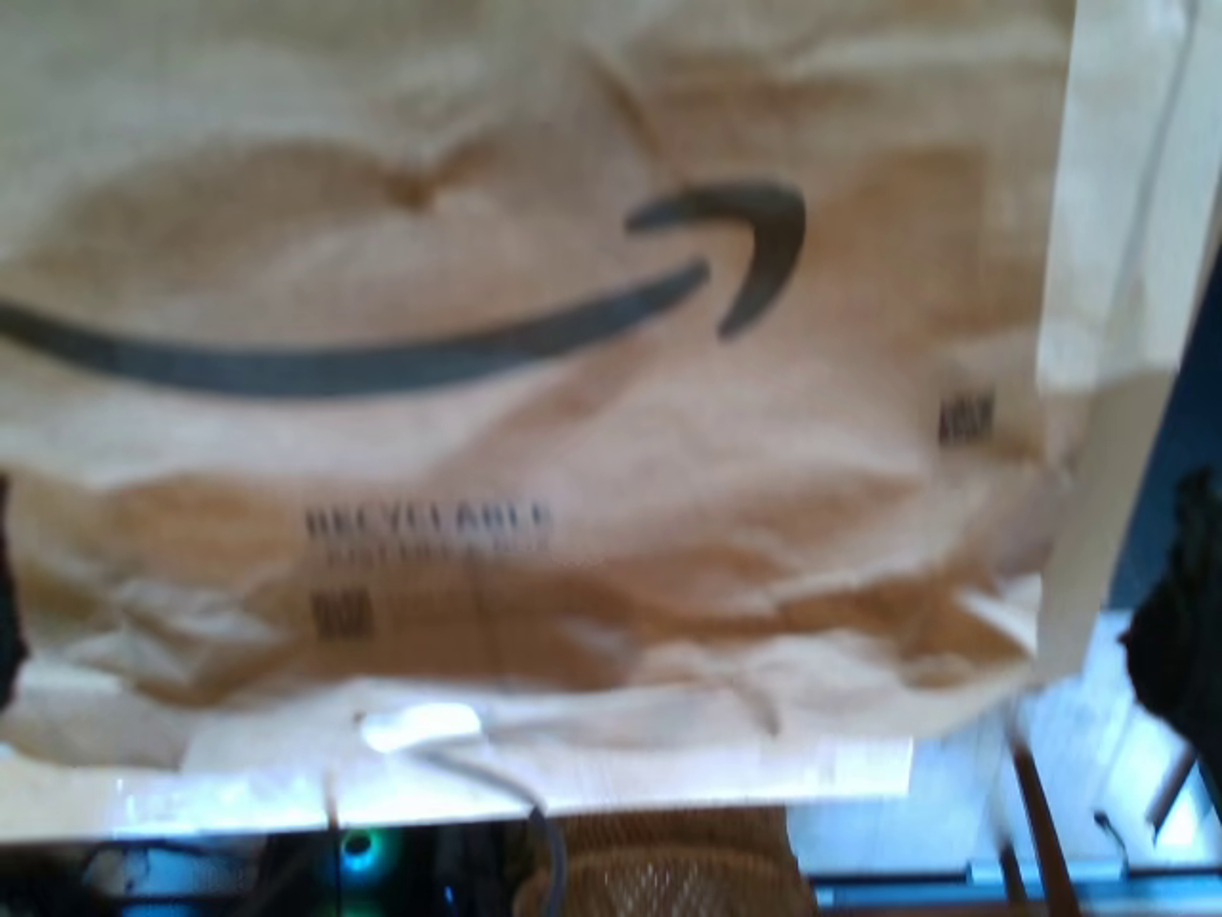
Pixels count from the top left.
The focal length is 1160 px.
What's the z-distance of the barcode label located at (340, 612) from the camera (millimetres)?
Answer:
466 millimetres
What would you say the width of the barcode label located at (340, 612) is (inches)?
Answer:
0.9 inches
